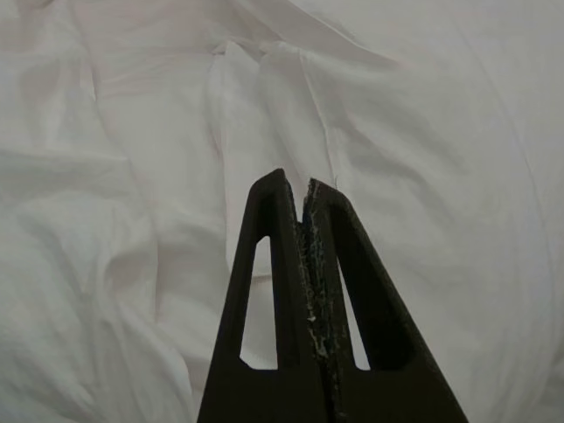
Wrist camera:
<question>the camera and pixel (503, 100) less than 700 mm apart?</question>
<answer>Yes</answer>
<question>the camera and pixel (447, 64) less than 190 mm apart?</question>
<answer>No</answer>
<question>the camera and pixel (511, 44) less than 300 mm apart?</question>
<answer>No</answer>
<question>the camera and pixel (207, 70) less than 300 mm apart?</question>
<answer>No</answer>
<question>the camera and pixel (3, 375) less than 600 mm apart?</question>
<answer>Yes</answer>
